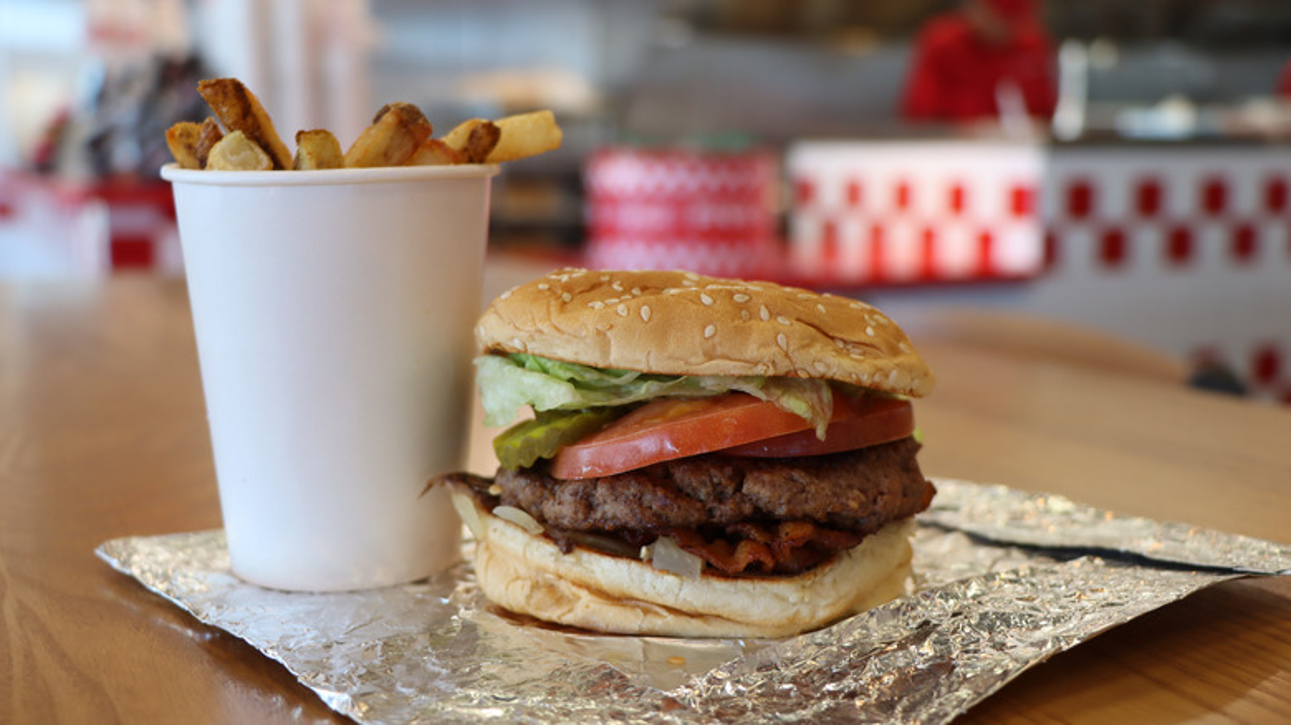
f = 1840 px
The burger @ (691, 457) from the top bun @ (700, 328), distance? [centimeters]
4.0cm
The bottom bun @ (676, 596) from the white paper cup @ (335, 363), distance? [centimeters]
10.5cm
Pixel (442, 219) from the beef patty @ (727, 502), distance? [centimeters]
10.3cm
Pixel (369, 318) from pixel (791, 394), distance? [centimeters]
10.9cm
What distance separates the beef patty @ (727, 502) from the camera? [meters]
0.467m
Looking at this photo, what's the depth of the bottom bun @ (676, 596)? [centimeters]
46.0cm
